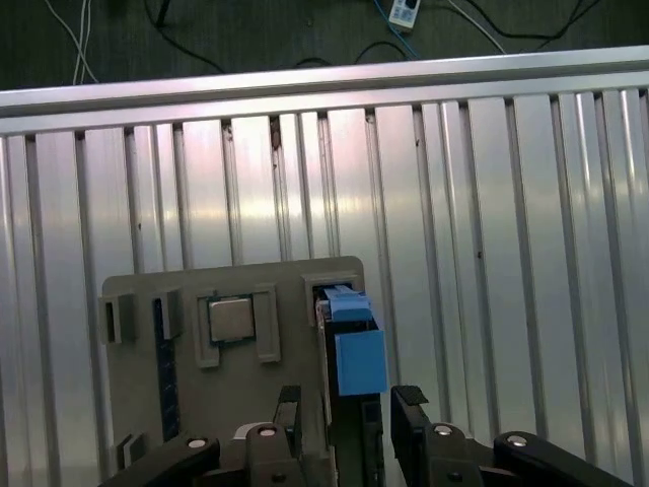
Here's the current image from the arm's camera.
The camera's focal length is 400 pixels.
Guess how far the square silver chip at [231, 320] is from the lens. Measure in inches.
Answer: Around 12.2 in.
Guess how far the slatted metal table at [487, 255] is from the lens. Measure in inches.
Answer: Around 13.3 in.
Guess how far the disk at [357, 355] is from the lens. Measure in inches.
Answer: Around 6.7 in.
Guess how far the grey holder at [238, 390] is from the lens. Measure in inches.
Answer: Around 12.5 in.
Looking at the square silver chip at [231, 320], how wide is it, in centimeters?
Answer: Around 3.2 cm.
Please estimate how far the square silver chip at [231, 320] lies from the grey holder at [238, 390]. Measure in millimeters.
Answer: Around 57 mm.
